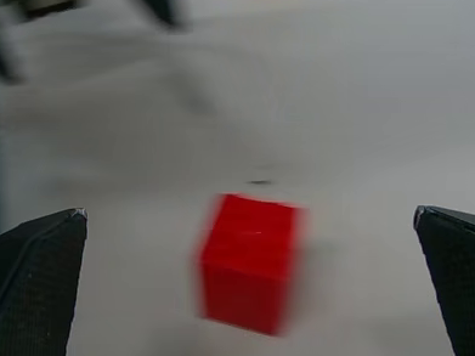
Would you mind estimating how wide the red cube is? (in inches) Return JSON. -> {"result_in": 1.1}
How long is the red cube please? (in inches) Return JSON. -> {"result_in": 1.7}
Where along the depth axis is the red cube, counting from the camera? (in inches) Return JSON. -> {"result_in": 5.8}
